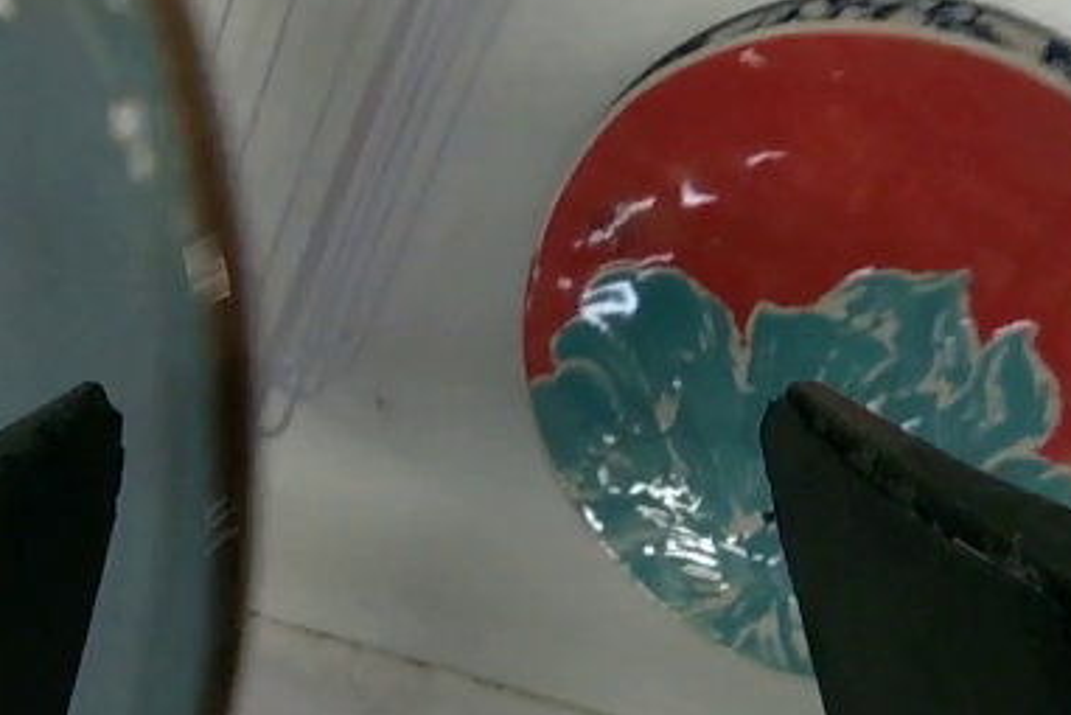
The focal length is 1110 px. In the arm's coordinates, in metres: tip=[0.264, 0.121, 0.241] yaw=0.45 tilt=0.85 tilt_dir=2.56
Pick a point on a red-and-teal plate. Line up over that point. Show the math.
Red-and-teal plate: at (898, 197)
Where the gripper would land: (821, 214)
Error right in the image ≈ 0.023 m
Error up in the image ≈ 0.007 m
Image right, in the arm's axes = (cos(yaw), sin(yaw)) = (cos(0.45), sin(0.45)) = (0.900, 0.435)
Image up, in the arm's axes = (-sin(yaw), cos(yaw)) = (-0.435, 0.900)
Move = error right × image right + error up × image up = 0.023 × (0.900, 0.435) + 0.007 × (-0.435, 0.900) = (0.018, 0.016) m
Goal = tip + move = (0.264, 0.121) + (0.018, 0.016) = (0.282, 0.137) m
Distance to move = √(0.018² + 0.016²) = 0.024 m
Already lined up (within 0.02 m)? 0.024 ≥ 0.02, so no
